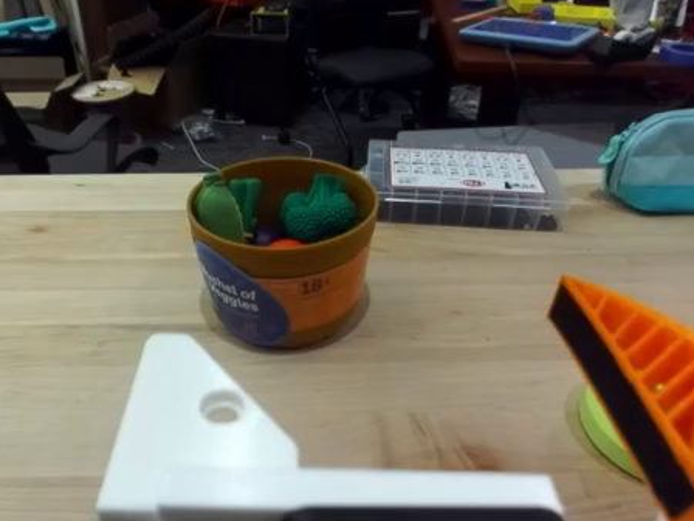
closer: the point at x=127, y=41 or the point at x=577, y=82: the point at x=577, y=82
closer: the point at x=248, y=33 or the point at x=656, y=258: the point at x=656, y=258
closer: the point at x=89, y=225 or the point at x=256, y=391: the point at x=256, y=391
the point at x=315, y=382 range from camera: 397 millimeters
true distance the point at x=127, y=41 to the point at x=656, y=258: 3121 millimeters
